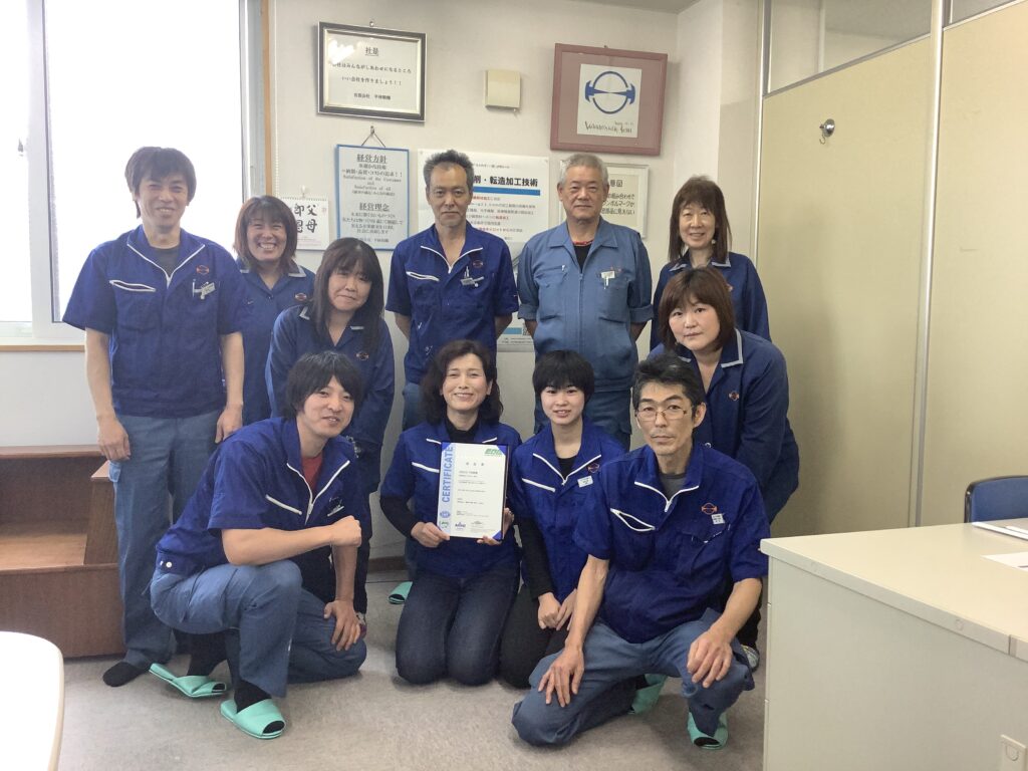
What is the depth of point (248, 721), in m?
2.49
